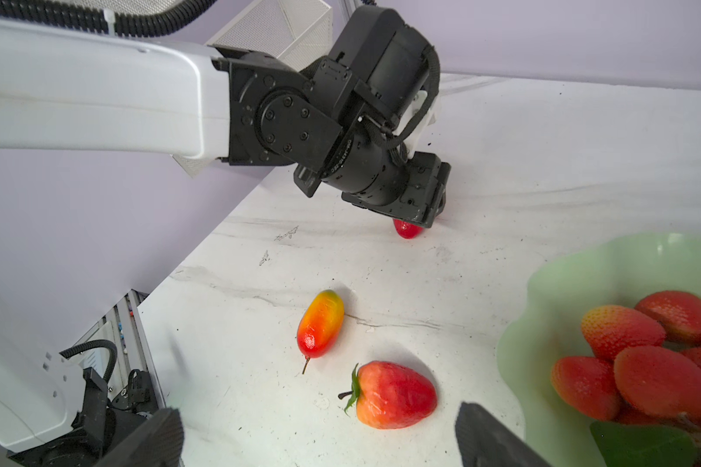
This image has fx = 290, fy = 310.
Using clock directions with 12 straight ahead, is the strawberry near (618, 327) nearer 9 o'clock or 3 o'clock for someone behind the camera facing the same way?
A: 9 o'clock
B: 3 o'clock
B

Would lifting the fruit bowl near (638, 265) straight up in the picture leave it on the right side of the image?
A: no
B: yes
B

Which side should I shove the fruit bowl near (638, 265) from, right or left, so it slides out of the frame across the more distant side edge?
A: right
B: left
A

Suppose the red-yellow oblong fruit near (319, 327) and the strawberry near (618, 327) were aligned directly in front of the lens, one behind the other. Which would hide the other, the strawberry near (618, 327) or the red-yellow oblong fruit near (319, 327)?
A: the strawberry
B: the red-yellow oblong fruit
A

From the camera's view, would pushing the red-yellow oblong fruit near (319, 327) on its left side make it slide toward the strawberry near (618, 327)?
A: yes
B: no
A

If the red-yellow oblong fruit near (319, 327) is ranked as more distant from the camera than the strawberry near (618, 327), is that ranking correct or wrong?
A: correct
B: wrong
A

